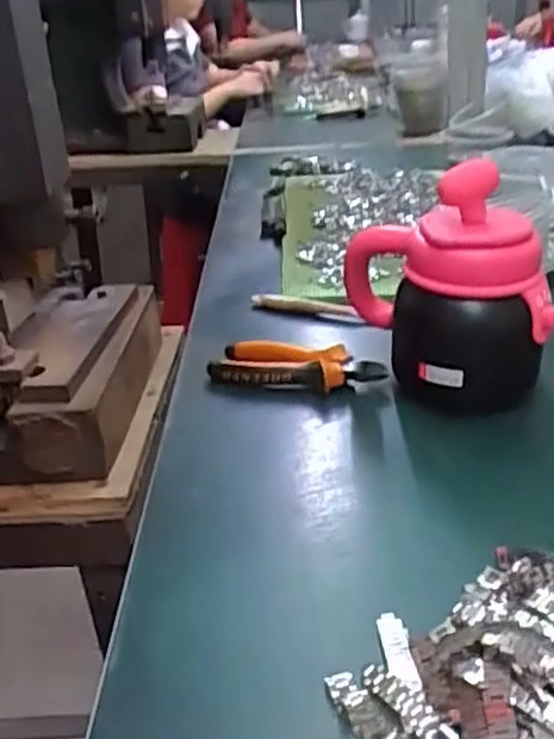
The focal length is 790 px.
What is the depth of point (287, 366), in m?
0.657
